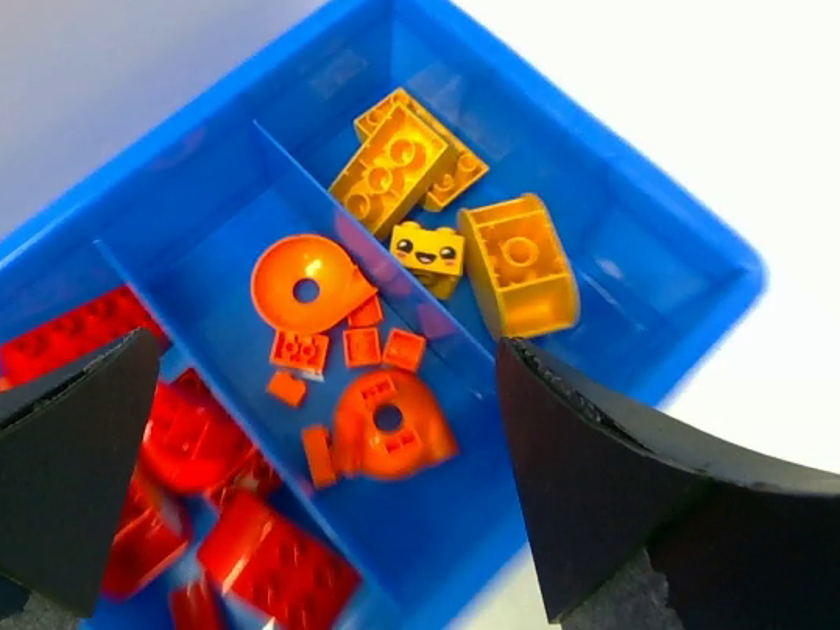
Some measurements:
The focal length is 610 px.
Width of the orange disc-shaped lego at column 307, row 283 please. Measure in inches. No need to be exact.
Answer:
2 inches
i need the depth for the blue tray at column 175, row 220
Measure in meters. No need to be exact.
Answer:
0.28 meters
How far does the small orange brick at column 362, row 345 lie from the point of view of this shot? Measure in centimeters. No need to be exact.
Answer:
28 centimeters
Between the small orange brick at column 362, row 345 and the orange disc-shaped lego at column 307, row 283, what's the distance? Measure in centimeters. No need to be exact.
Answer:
4 centimeters
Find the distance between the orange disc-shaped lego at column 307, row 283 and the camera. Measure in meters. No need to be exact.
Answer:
0.29 meters
